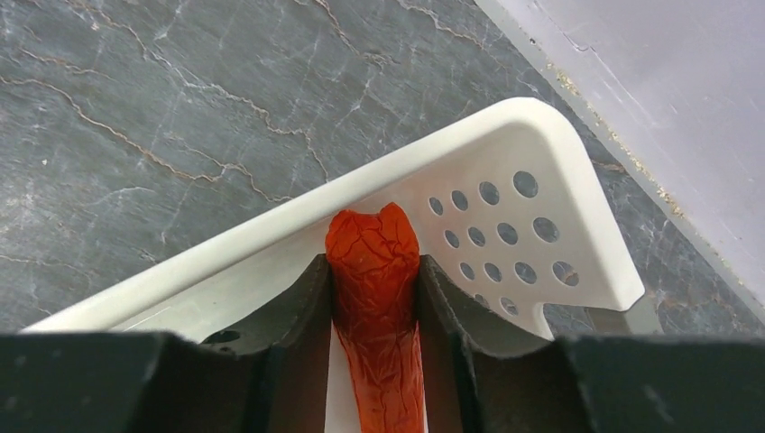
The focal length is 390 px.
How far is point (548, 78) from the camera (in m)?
0.217
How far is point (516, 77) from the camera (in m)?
0.204
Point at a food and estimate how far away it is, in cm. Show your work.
Position in the image: (373, 247)
Edges: (335, 324), (414, 317)
Apparent span = √((414 − 335)² + (324 − 317)²) = 79 px
Actual span ≈ 2.6 cm
Depth = focal length × actual span ÷ apparent span = 390 × 2.6 ÷ 79 = 12.8 cm
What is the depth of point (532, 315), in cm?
13.4
